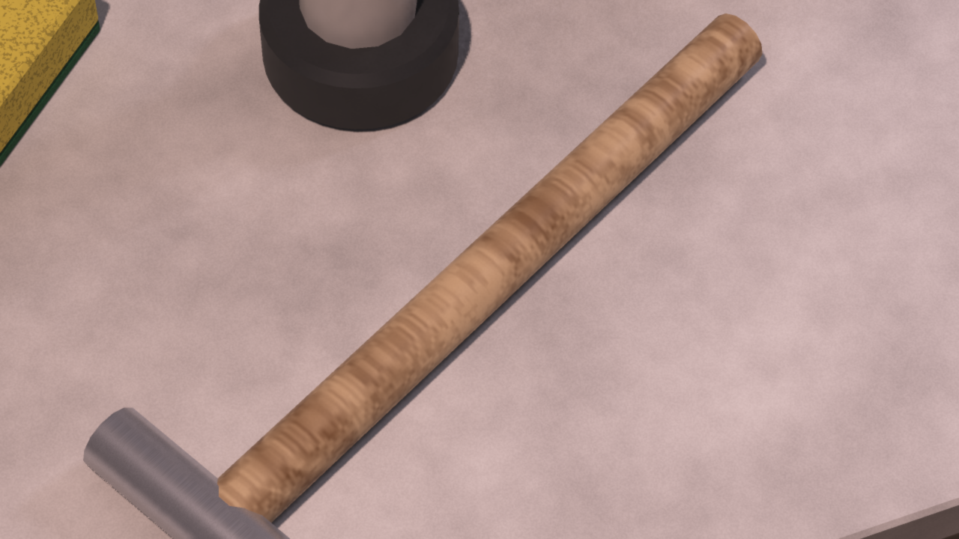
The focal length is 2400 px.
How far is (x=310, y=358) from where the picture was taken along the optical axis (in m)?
0.914

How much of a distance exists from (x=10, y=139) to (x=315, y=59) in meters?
0.127

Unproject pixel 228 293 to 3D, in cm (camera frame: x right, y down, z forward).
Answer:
(-9.8, 0.9, 92.9)

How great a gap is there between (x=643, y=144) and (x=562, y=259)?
5.6cm

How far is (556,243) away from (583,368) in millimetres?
50

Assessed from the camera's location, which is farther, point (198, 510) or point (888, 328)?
point (888, 328)

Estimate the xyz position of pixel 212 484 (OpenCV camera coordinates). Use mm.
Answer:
(-95, 77, 855)

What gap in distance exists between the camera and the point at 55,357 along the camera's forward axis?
91.2cm

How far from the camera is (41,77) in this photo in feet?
3.160

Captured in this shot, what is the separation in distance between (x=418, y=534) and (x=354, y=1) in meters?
0.210

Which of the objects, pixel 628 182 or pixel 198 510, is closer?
pixel 198 510

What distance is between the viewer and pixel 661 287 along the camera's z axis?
3.064 ft

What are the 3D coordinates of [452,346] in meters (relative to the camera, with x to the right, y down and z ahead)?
(-0.010, 0.029, 0.901)

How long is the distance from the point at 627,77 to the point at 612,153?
63mm

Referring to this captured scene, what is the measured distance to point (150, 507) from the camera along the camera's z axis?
0.856 meters

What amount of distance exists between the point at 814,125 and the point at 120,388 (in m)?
0.301

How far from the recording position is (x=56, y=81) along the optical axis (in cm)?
97.8

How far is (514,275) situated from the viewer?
2.995 ft

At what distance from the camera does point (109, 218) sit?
0.948 meters

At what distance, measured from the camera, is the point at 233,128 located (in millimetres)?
973

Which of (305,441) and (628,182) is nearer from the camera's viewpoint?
(305,441)
